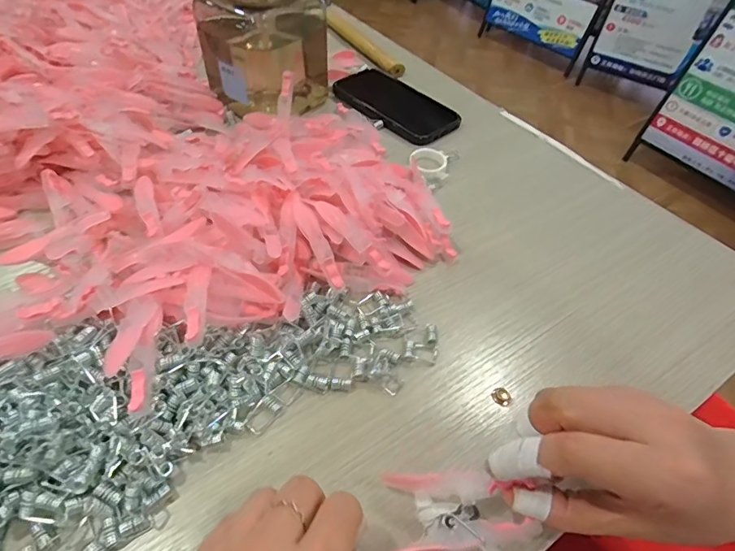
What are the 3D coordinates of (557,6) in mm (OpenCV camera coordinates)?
(972, -1381, 2325)

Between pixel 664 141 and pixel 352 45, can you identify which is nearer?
pixel 352 45

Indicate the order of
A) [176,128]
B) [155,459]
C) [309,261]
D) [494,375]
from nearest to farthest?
[155,459] → [494,375] → [309,261] → [176,128]

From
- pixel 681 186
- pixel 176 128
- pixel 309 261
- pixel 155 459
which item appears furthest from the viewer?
pixel 681 186

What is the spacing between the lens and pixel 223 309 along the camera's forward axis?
0.307m

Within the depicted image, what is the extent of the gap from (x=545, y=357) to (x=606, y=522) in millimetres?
120

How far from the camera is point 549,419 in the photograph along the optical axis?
8.12 inches

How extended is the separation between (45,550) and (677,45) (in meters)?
2.589

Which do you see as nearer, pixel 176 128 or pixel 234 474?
pixel 234 474

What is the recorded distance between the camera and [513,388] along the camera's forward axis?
0.294 metres

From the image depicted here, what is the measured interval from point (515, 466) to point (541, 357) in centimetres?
12.0

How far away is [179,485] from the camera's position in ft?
0.826

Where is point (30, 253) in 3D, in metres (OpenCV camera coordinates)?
(-0.251, -0.017, 0.339)

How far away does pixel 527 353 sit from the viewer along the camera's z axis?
12.28 inches

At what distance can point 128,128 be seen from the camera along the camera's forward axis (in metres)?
0.420

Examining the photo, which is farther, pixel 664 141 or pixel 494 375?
pixel 664 141

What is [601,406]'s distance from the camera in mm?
199

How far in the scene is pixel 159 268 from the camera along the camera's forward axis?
1.020 ft

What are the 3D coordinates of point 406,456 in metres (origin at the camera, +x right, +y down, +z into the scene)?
(0.023, 0.105, 0.263)

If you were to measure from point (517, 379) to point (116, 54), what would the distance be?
20.32 inches

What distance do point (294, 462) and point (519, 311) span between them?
191 millimetres

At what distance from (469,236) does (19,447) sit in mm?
332

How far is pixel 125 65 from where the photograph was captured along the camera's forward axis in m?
0.491
